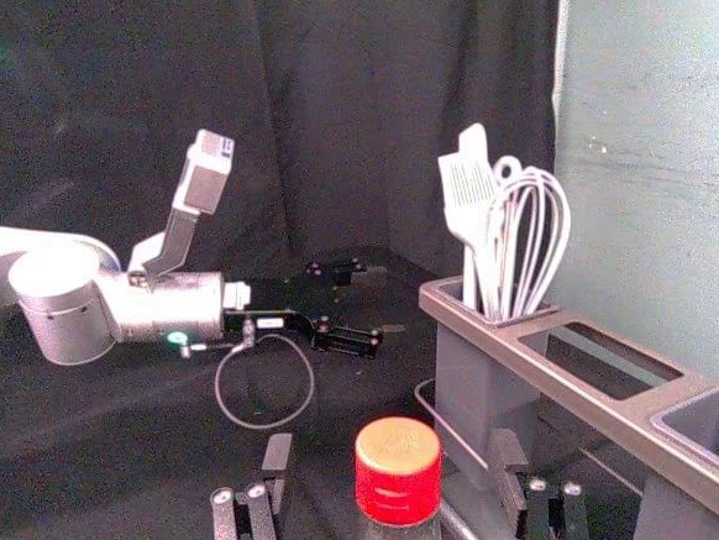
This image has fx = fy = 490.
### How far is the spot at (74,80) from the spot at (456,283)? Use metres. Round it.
0.65 m

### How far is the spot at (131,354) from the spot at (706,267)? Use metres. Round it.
0.78 m

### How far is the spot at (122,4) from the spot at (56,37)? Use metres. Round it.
0.10 m

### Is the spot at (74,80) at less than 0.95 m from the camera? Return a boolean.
true

